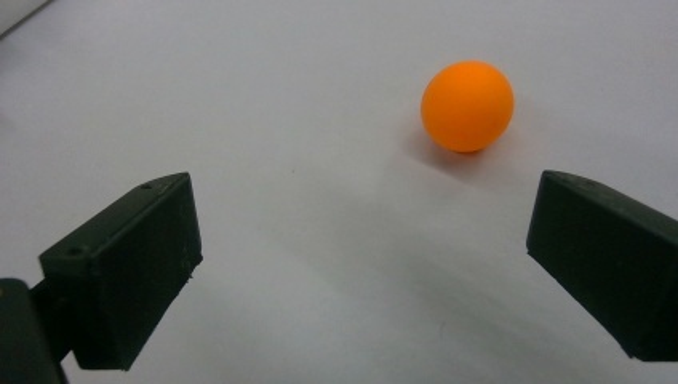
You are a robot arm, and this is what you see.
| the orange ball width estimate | 1.5 in |
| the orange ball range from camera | 5.8 in |
